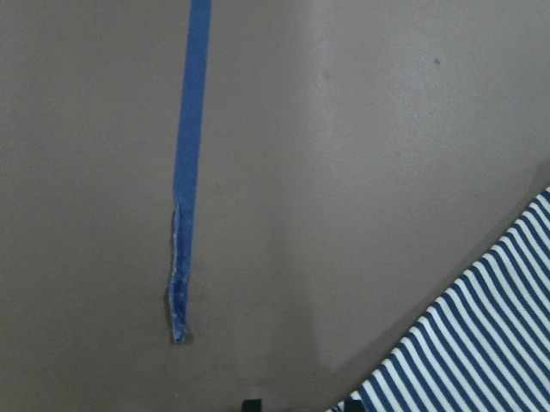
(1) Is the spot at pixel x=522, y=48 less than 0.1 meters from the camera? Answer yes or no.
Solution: No.
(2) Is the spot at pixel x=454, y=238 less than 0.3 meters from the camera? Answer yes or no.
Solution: Yes.
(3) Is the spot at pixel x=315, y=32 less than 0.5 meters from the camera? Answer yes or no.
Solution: Yes.
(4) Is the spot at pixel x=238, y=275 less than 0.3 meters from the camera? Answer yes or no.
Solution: Yes.
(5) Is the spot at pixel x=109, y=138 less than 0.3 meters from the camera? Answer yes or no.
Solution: Yes.
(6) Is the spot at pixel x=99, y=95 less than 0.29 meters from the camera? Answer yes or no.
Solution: Yes.
